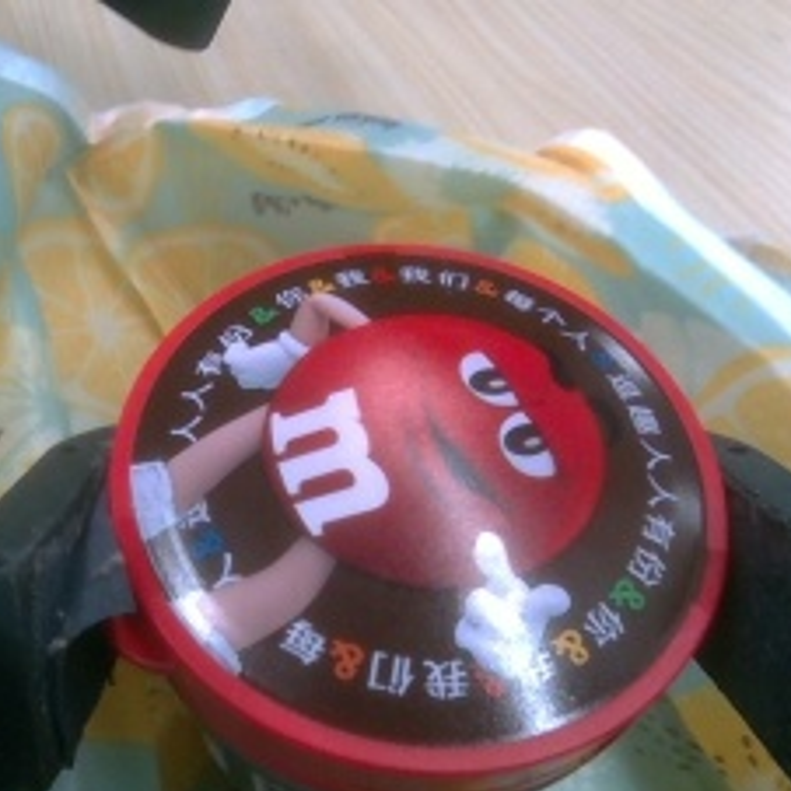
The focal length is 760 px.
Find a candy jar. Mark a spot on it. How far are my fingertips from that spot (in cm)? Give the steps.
Where the fingertips would meet: pixel (384, 464), depth ≈ 11.2 cm
Candy jar: pixel (421, 526), depth ≈ 7.5 cm
Ahead = object depth - fingertip depth = 7.5 - 11.2 = -3.7 cm
Right of the fingertips ≈ 0.1 cm
Down from the fingertips ≈ 0.4 cm
Straight-line distance = √(ahead² + right² + down²) = √((-3.7)² + 0.1² + 0.4²) = 3.7 cm
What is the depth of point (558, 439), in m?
0.082
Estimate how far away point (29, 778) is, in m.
0.070
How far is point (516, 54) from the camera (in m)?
0.312
